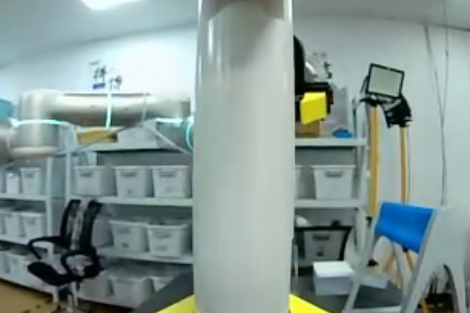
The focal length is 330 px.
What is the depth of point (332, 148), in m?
2.544
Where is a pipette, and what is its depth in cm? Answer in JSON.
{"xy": [241, 206], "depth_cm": 6.8}
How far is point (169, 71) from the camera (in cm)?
287.8
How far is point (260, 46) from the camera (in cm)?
6.6
